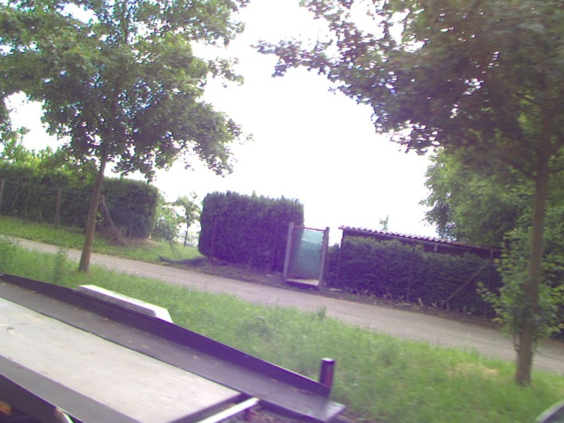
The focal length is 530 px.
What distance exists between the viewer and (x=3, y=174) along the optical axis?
72.0ft

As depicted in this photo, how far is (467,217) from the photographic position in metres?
15.7

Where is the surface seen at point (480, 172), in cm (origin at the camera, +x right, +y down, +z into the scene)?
(224, -43, 597)

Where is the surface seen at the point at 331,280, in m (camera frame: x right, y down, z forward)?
(1.46, 2.00, 15.71)

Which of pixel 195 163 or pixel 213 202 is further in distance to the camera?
pixel 213 202

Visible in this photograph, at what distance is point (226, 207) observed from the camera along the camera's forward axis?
17079 mm

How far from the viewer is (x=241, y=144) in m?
10.5

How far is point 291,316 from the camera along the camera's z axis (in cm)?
813

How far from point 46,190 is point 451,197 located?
15.6 metres

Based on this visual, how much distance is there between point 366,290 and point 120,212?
979cm

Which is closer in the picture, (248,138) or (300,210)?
(248,138)

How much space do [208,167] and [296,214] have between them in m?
6.30

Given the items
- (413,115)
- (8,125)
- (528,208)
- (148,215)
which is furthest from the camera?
(148,215)

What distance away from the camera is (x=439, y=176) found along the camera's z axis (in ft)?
61.3

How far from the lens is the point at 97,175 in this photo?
10.2 m

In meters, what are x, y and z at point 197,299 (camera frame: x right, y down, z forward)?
(-1.36, 1.37, 8.45)

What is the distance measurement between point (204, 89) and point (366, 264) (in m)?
8.35

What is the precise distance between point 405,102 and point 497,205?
10085 millimetres

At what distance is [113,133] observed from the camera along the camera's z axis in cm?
1011

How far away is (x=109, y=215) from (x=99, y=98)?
956 centimetres

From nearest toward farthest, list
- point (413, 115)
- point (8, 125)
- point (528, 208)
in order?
point (413, 115) → point (528, 208) → point (8, 125)

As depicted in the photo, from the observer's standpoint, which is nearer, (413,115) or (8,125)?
(413,115)

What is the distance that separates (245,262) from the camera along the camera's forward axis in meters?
16.8
